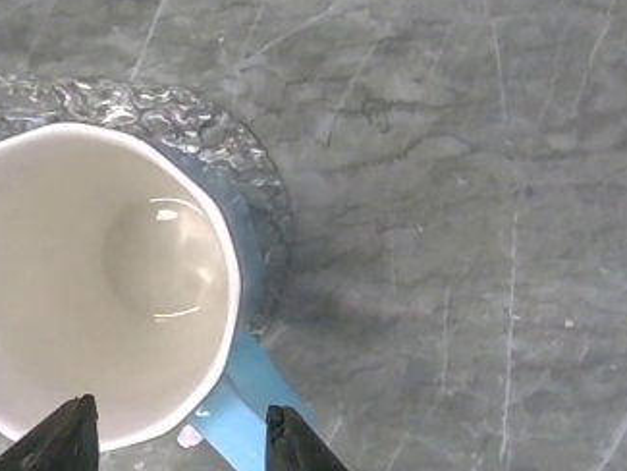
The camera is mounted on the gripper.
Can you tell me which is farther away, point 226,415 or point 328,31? point 328,31
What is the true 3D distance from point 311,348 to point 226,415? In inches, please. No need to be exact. approx. 4 inches
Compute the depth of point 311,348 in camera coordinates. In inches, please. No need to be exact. approx. 12 inches
